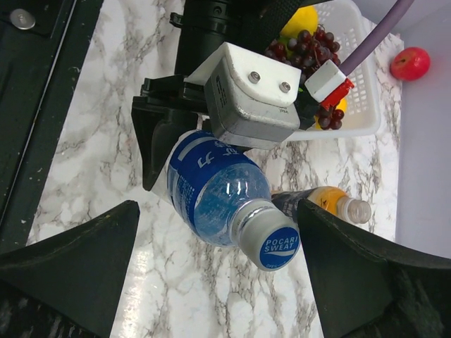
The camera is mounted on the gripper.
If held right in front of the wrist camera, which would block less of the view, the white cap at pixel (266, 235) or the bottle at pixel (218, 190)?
the white cap

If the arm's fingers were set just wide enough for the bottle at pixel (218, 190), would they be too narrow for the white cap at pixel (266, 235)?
no

